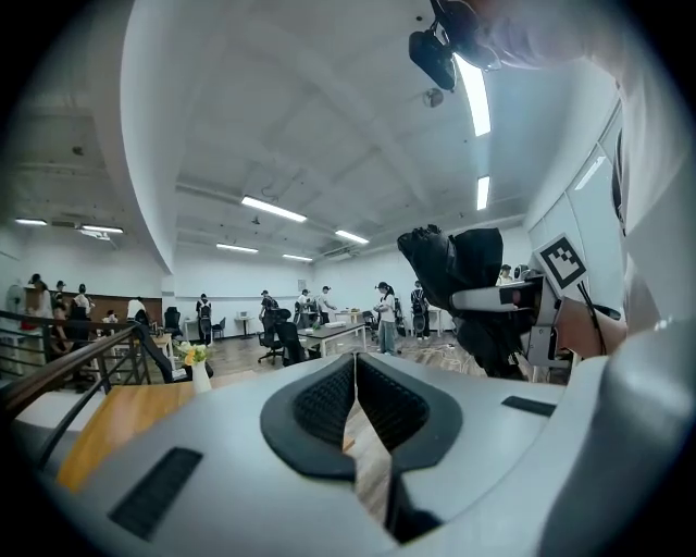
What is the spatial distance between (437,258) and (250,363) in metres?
3.90

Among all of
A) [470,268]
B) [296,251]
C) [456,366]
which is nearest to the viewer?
[470,268]

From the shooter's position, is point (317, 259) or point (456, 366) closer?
point (456, 366)

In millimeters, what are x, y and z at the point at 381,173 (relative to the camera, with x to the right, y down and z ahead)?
(679, -2190, 3133)

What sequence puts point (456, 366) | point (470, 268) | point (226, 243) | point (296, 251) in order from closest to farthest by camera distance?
point (470, 268) → point (456, 366) → point (226, 243) → point (296, 251)

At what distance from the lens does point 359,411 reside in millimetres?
1527

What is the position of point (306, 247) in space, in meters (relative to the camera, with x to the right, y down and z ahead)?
(-1.772, -1.167, 6.535)

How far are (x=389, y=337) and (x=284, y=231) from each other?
14.269 feet

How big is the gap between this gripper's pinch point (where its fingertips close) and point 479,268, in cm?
18.6

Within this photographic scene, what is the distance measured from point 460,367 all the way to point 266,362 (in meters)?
3.62

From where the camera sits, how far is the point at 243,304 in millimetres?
5236

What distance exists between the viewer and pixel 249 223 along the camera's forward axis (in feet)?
13.60

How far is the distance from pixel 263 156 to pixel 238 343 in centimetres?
503.2

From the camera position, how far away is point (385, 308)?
3558 millimetres

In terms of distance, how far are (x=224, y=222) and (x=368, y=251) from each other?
4605 millimetres

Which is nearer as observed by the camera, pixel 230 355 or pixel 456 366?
pixel 456 366

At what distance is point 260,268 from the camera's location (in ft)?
19.21

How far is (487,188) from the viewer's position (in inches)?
86.63

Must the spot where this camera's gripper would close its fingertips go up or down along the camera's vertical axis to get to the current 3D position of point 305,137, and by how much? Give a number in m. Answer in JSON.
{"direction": "up", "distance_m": 2.267}

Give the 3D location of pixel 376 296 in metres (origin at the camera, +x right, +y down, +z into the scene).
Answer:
(0.951, 0.714, 5.585)

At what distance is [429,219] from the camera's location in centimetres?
439.8

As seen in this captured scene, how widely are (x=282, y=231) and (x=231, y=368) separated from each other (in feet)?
13.20

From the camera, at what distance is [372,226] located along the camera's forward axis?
5.49m

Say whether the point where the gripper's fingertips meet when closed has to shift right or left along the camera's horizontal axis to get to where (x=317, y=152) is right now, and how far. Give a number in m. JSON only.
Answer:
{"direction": "left", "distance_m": 0.576}

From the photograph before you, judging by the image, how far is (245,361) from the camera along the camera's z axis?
9.724ft

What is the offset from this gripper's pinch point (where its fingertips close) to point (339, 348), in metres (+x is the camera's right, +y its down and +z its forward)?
(-0.246, 1.776, 3.788)

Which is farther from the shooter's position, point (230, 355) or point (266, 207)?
point (230, 355)
